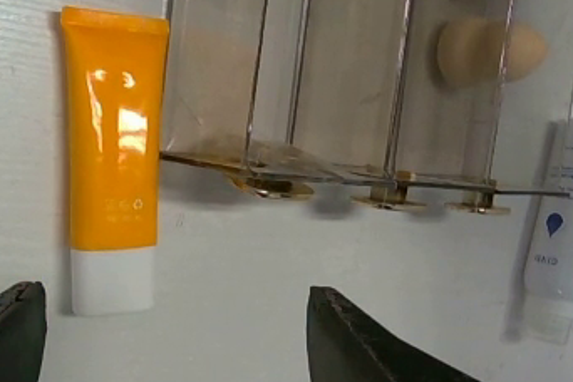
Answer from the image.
- If a robot cleared objects in order of distance from the camera, farthest first, would the orange tube be cleared before the white bottle seen at (562, 265)?
- no
- A robot computes the horizontal offset from the white bottle seen at (562, 265) to the orange tube in image pixels, with x increasing rightward. Is that offset negative or positive?
- negative
- Which direction, right or left in the image, do you nudge the orange tube to move it nearer the white bottle seen at (562, 265)?
- right
- If the orange tube and the white bottle seen at (562, 265) swapped places, would the orange tube end up closer to the camera than it is now?
- no
